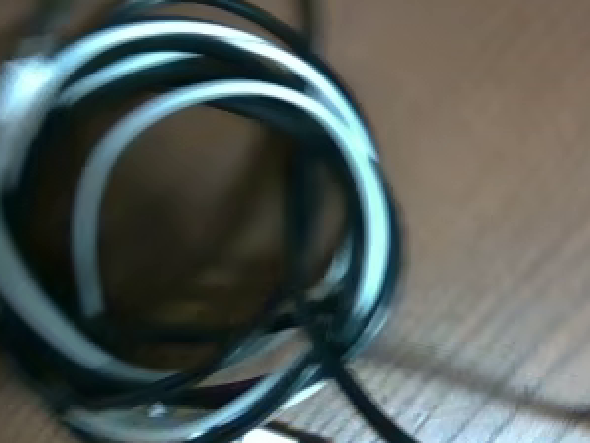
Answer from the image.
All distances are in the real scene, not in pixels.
* **Distance (point column 163, row 173, point column 235, row 100):** 2.8 cm
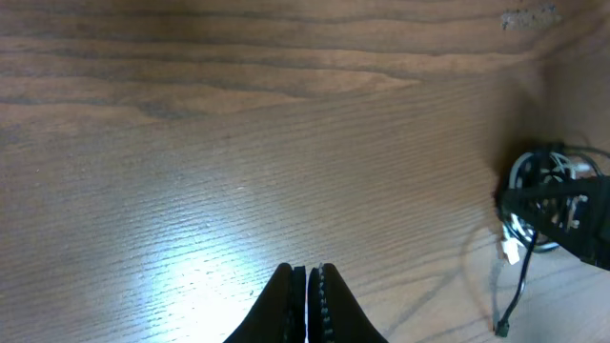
* **Distance (point column 172, row 263, point column 81, row 93):** 11.7 cm
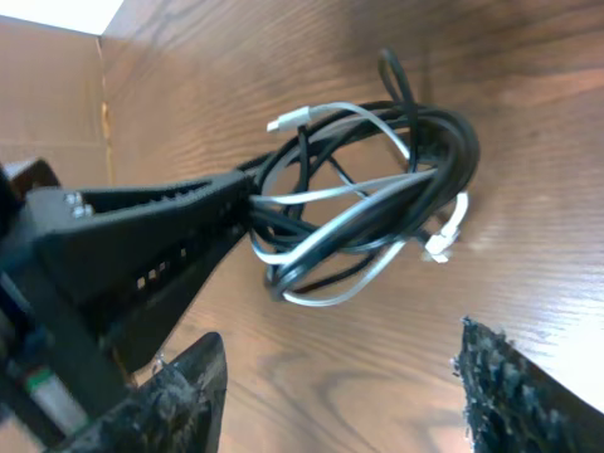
* **Distance (point column 102, row 292, point column 190, row 412):** 6.2 cm
